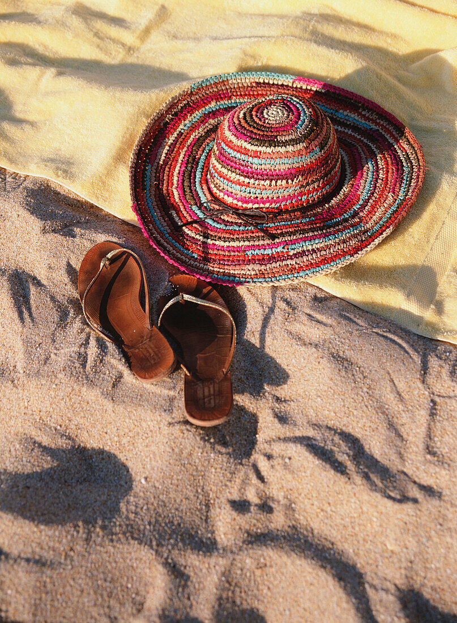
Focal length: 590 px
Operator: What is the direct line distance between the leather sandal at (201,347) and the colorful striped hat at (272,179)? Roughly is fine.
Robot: Roughly 26 cm.
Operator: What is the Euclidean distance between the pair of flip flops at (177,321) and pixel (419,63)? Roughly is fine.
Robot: Roughly 74 cm.
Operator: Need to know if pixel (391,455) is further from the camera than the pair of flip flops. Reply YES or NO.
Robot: NO.
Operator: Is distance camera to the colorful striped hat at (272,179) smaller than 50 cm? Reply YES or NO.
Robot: NO.
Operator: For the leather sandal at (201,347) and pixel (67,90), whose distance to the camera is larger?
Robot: Pixel (67,90).
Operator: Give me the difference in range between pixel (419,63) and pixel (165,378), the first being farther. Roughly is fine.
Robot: Roughly 35 cm.
